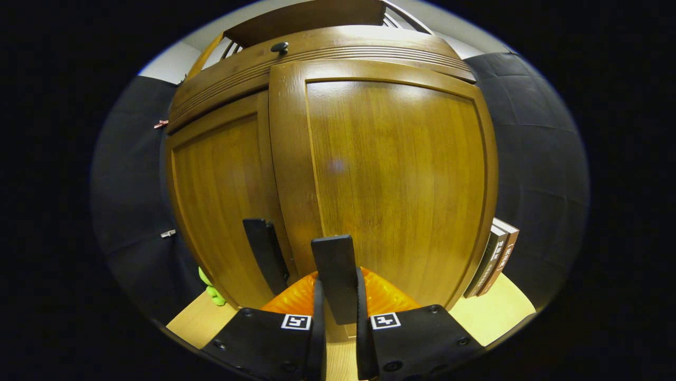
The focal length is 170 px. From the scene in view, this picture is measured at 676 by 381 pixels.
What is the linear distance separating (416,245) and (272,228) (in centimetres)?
17.2

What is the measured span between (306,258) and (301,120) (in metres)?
0.15

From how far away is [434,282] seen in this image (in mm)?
208

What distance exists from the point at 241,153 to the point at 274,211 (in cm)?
9.6

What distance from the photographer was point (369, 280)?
113 mm

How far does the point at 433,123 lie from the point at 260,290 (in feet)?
1.29

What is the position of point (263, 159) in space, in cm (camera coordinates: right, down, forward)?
(-8.9, -4.8, 18.3)

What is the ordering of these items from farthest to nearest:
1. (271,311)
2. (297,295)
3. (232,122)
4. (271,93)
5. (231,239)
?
(231,239), (232,122), (271,93), (297,295), (271,311)

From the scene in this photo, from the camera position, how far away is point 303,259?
6.19 inches

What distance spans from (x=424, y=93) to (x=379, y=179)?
0.12 m

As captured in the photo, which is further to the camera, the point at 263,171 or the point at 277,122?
the point at 263,171

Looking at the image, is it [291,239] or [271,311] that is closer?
[271,311]

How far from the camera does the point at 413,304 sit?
2.89 inches

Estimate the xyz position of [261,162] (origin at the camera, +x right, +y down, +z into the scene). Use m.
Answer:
(-0.093, -0.044, 0.185)

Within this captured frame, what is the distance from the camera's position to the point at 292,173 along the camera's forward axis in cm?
14.0

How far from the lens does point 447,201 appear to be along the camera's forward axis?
171mm

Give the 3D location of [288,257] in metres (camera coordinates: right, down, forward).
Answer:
(-0.065, 0.092, 0.196)

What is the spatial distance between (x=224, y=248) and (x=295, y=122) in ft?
0.82

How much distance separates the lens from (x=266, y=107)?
0.546 ft

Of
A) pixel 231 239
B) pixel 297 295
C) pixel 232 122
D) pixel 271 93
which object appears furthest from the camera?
pixel 231 239

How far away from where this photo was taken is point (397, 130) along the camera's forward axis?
14.5 cm

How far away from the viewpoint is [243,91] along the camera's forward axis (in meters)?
0.16

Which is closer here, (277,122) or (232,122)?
(277,122)
